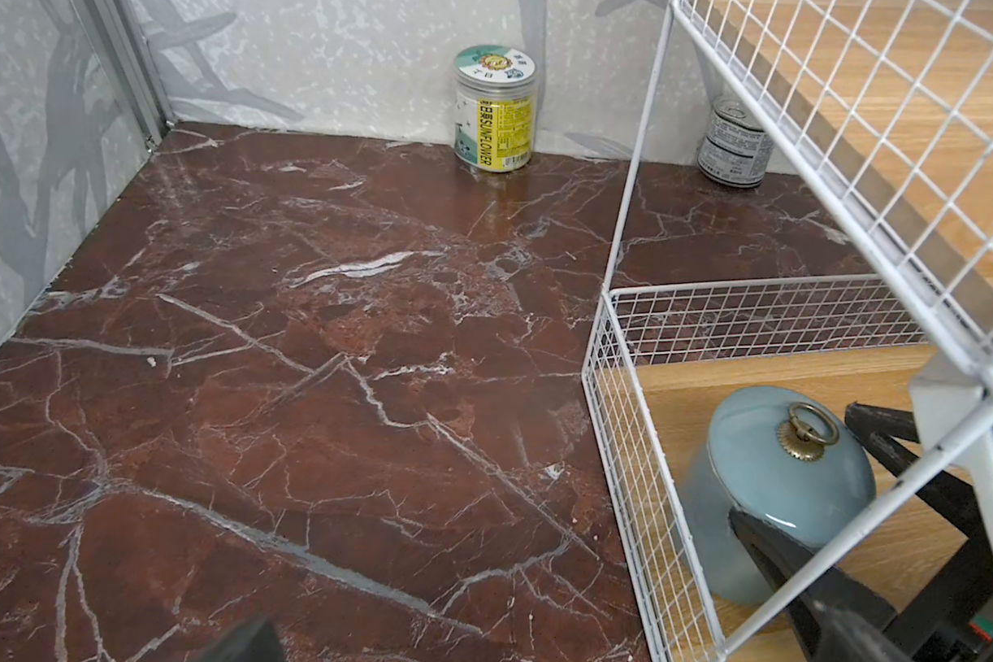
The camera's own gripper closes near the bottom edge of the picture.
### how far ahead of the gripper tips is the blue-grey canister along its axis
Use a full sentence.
In the gripper's forward direction, the gap from the tips to the blue-grey canister measures 13.8 centimeters.

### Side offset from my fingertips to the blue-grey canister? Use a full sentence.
The side-to-side move that centers the gripper on the blue-grey canister is 10.8 centimeters right.

